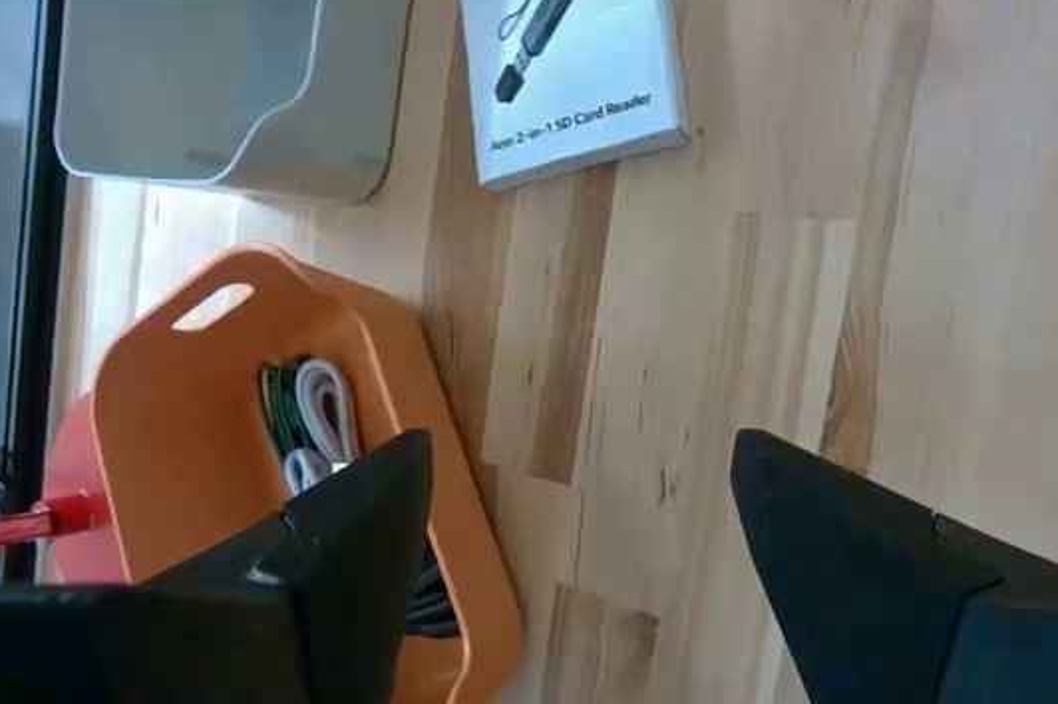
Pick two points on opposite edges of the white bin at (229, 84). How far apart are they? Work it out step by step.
True span ≈ 15.8 cm
Edge pixels: (62, 68), (397, 96)
Span in pixels = √((397 − 62)² + (96 − 68)²) = 336 px
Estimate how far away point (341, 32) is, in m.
0.265
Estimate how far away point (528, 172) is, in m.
0.260
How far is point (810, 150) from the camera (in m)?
0.222
